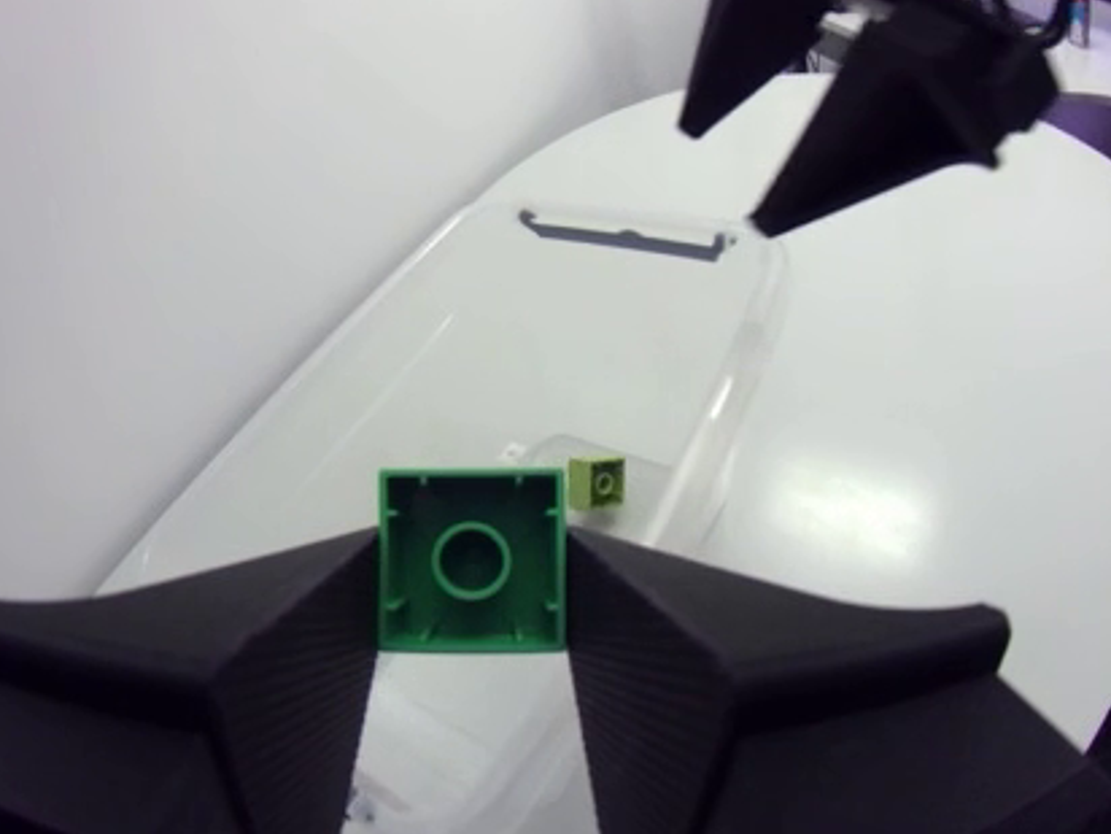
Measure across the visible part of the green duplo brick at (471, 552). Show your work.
True span ≈ 3.2 cm
Edge pixels: (471, 470), (471, 651)
Span in the image = 651 - 470 = 181 px
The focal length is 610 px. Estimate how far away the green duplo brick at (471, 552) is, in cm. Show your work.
Depth = focal length × true span / span in the image = 610 × 3.2 / 181 = 10.8 cm
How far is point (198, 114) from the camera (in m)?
0.455
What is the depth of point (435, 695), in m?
0.326
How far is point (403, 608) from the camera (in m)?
0.100
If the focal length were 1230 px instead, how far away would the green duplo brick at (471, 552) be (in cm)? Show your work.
Depth = focal length × true span / span in the image = 1230 × 3.2 / 181 = 21.7 cm
